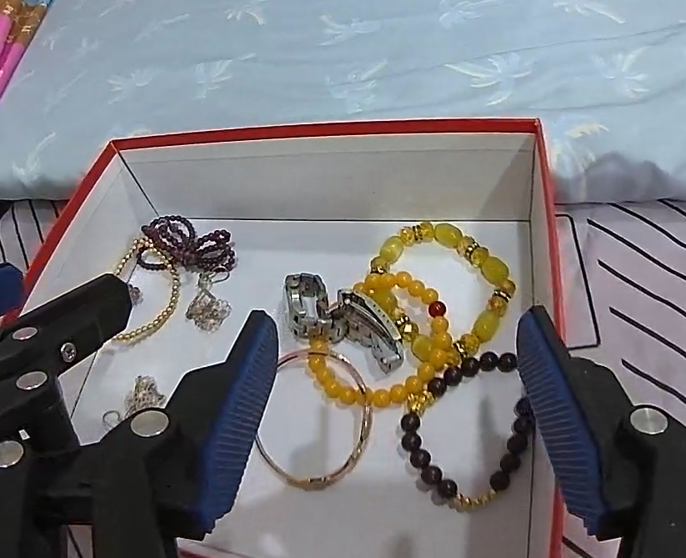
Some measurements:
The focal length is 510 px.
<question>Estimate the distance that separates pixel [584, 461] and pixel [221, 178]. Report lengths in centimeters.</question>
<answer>23.7 cm</answer>
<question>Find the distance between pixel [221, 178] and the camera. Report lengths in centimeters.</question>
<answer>27.0 cm</answer>
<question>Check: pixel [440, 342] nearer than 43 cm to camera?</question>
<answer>Yes</answer>
